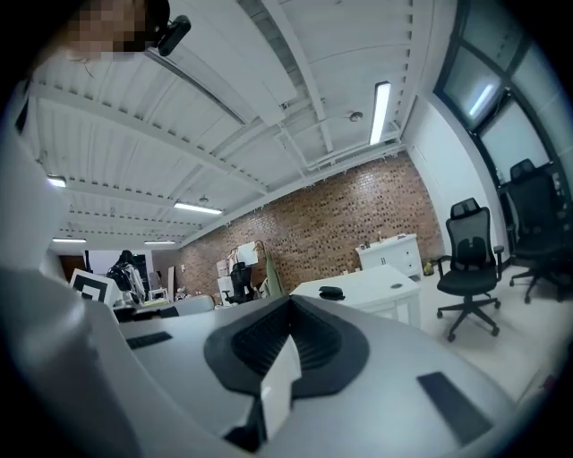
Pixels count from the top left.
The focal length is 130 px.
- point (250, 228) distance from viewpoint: 353 cm.
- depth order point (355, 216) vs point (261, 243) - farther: Point (261, 243).
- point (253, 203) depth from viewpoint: 351 cm.
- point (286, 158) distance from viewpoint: 255 cm.
